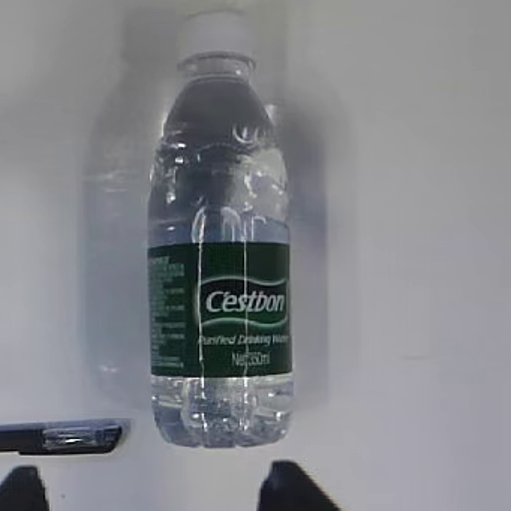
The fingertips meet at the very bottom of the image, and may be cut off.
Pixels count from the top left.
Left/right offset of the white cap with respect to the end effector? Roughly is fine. For the white cap: 32mm right.
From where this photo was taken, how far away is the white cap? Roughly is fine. Maybe 298mm.
